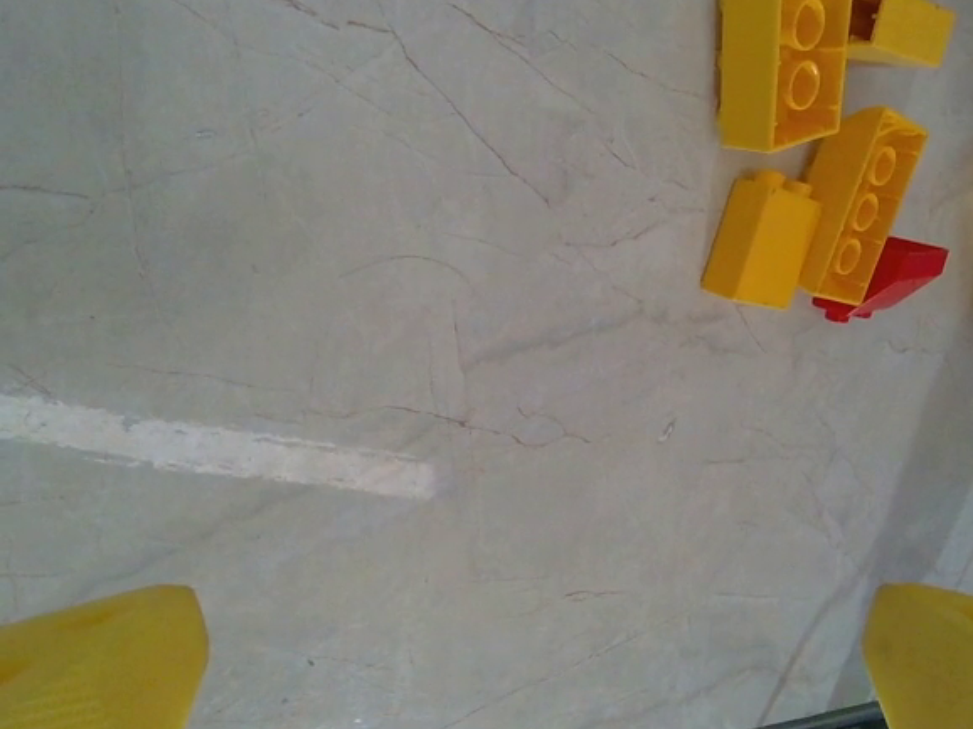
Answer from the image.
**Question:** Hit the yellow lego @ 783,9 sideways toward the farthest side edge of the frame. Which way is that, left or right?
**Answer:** left

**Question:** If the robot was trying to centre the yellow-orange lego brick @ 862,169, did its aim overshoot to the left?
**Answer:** yes

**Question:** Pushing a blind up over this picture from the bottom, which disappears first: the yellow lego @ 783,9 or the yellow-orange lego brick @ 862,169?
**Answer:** the yellow-orange lego brick

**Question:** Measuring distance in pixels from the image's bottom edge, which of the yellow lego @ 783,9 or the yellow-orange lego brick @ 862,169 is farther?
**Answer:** the yellow lego

